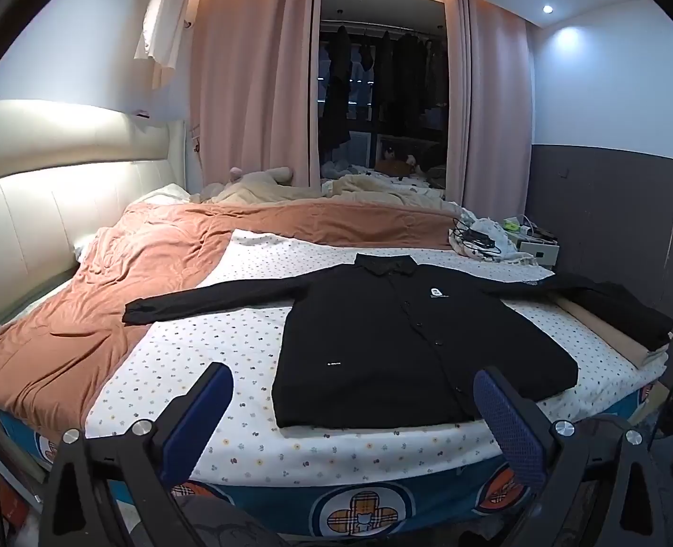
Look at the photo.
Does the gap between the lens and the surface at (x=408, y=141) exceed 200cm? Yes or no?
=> yes
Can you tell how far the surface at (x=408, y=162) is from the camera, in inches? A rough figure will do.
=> It's roughly 98in from the lens.
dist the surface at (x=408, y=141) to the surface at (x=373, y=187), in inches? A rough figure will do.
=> Estimated: 56in.
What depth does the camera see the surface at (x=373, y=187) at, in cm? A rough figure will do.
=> Approximately 143cm.
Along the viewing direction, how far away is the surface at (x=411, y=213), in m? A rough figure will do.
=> Depth: 1.18m.
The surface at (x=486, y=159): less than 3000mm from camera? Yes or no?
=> yes
